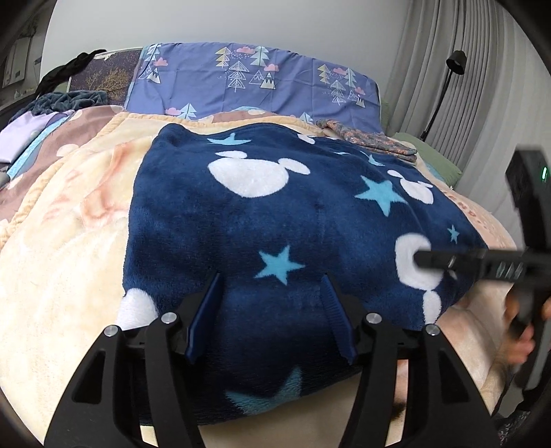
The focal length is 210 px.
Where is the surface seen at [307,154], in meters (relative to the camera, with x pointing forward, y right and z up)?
(0.244, 0.040, 0.083)

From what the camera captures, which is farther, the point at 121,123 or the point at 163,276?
the point at 121,123

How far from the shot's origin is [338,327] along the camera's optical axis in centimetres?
8.2

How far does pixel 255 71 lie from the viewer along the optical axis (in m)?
0.891

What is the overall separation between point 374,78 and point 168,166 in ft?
5.718

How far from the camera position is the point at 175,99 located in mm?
803

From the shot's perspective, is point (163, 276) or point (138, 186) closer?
point (163, 276)

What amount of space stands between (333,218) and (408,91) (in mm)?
1702

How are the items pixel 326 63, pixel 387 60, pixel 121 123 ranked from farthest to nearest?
pixel 387 60, pixel 326 63, pixel 121 123

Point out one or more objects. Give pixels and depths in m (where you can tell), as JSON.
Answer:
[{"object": "navy fleece garment", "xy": [293, 221], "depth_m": 0.145}, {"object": "peach blanket", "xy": [69, 276]}, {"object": "black lamp", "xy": [455, 62]}]

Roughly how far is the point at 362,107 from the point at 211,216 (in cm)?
134.9

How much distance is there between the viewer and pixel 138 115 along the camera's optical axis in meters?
0.525

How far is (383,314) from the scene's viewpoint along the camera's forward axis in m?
0.108

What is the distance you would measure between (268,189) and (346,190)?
0.075 meters

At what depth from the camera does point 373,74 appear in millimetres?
1194

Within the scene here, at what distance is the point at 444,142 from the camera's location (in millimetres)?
957

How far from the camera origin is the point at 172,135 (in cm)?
20.9

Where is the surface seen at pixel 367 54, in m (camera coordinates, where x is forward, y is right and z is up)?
(1.079, 0.685, 1.240)
